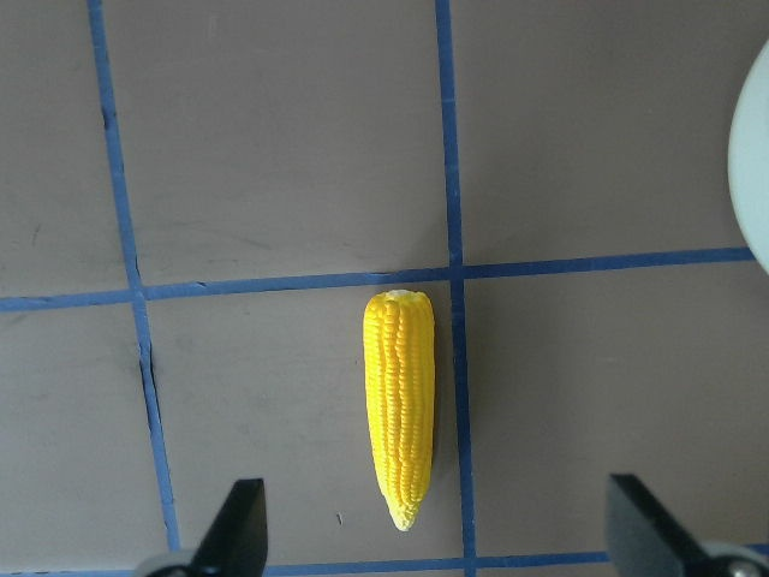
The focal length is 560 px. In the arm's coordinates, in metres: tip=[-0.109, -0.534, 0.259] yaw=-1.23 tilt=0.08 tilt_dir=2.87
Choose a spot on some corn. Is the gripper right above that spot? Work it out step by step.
Corn: pixel (399, 333)
Going straight down, the gripper lands at: (421, 321)
Error right in the image ~ -0.014 m
Error up in the image ~ -0.007 m
Image right, in the arm's axes = (cos(yaw), sin(yaw)) = (cos(-1.23), sin(-1.23)) = (0.334, -0.942)
Image up, in the arm's axes = (-sin(yaw), cos(yaw)) = (0.942, 0.334)
Move = error right * image right + error up * image up = -0.014 * (0.334, -0.942) + (-0.007) * (0.942, 0.334) = (-0.011, 0.011) m
Target = tip + move = (-0.109, -0.534) + (-0.011, 0.011) = (-0.120, -0.523) m
Length of the move = sqrt((-0.011)**2 + 0.011**2) = 0.016 m
Lined up (within 0.02 m)? 0.016 < 0.02, so yes
